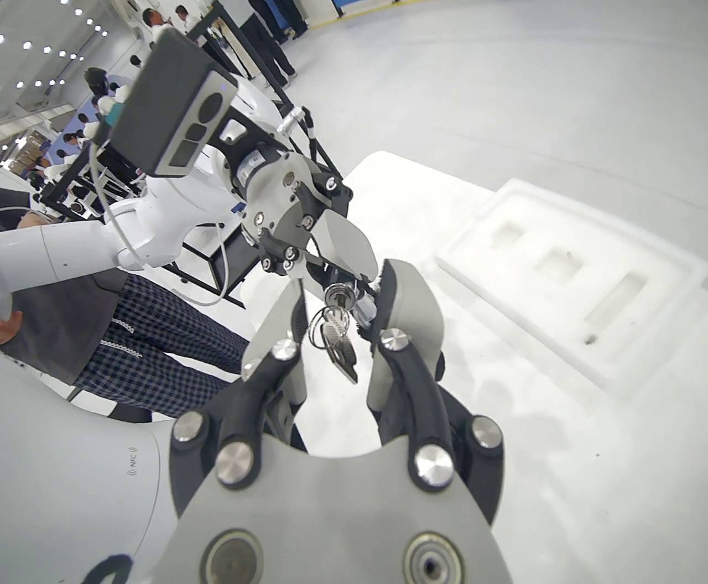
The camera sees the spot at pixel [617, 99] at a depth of 1074mm.
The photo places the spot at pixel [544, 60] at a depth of 1411mm.
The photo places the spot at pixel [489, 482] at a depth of 60mm.
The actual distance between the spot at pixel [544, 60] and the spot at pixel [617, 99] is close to 576mm.
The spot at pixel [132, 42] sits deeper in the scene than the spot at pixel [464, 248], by 4022mm.
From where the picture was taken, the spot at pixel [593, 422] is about 309mm away.
